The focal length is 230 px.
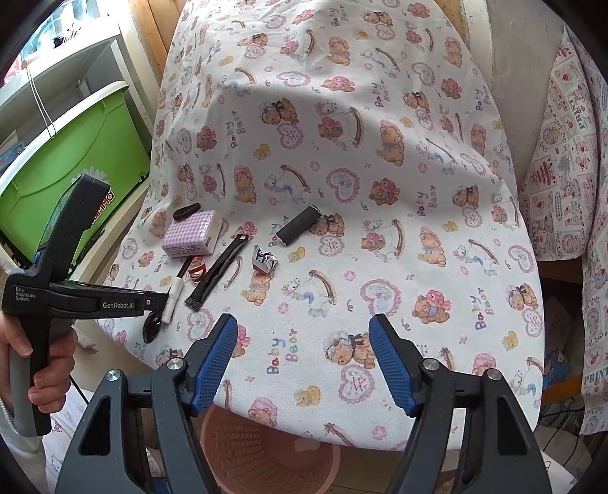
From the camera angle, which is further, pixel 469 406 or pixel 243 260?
pixel 243 260

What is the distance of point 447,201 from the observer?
21.3cm

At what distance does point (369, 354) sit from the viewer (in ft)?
0.51

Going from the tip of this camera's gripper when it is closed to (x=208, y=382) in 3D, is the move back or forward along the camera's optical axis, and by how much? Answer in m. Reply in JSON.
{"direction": "back", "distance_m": 0.058}

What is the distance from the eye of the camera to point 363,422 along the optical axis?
124 millimetres

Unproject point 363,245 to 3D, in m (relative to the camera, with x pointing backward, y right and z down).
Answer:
(-0.221, 0.058, -0.011)

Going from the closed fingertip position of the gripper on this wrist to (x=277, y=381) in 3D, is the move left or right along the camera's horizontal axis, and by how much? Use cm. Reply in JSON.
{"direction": "left", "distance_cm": 2.1}

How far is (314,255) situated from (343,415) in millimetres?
145

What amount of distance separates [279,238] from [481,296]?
0.21m

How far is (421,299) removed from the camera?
6.73 inches

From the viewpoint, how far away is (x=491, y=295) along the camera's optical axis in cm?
15.3

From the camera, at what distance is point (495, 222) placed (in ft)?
0.65

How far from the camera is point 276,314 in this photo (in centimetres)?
19.5

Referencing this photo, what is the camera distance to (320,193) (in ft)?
0.79

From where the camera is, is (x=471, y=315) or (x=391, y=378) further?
(x=471, y=315)

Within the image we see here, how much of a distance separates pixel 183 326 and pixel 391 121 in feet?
0.95

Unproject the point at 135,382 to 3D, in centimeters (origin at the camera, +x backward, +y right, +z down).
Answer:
(-6.1, -6.3, 4.7)

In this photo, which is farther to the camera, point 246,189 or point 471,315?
point 246,189

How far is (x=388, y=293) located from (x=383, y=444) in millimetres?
119

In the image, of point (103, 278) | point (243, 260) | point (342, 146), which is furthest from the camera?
point (103, 278)

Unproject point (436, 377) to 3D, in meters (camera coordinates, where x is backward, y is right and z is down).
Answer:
(-0.062, 0.045, 0.041)

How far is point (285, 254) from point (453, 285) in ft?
0.53

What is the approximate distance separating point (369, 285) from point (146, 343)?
23.8 cm

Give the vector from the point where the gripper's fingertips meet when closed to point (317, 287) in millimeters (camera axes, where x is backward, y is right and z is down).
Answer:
(-74, 11, -9)

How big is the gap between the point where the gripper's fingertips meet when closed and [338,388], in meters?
0.06

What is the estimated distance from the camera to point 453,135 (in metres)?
0.22

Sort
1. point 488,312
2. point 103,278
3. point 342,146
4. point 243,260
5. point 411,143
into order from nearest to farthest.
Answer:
point 488,312
point 411,143
point 342,146
point 243,260
point 103,278
